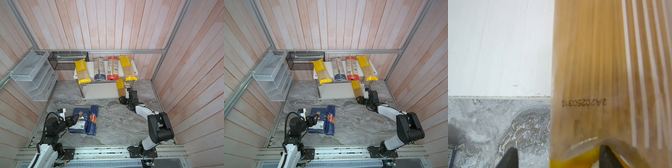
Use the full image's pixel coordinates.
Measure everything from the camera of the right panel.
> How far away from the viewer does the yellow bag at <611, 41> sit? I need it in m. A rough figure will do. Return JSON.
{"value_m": 0.10}
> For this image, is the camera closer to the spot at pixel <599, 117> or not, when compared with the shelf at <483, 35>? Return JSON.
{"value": true}
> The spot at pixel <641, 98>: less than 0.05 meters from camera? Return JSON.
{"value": false}
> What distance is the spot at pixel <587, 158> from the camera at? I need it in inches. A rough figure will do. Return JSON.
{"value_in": 4}
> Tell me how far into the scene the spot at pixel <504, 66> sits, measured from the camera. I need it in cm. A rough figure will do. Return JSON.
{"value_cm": 17}
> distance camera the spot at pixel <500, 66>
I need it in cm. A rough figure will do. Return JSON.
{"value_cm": 18}
